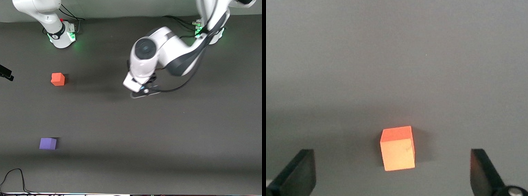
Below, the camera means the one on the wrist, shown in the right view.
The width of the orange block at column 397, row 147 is seven centimetres.
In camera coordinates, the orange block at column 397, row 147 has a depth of fifty-two centimetres.
